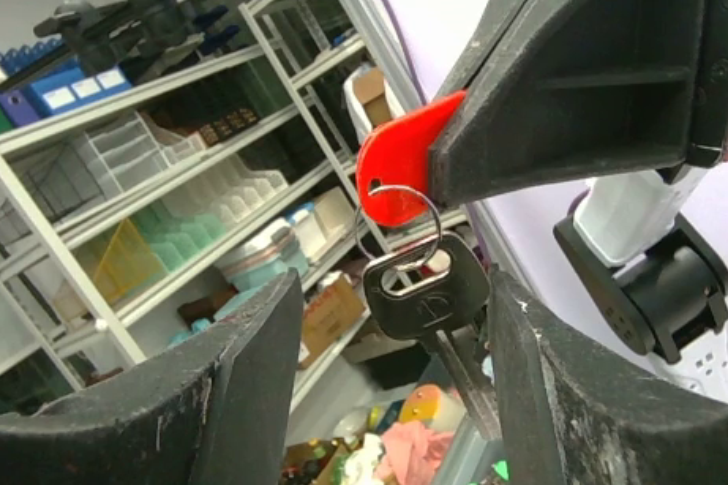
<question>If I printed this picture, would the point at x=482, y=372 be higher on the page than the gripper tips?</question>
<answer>no</answer>
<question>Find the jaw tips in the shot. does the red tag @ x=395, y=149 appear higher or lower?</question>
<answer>higher</answer>
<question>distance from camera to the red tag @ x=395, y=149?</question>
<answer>approx. 0.126m</answer>
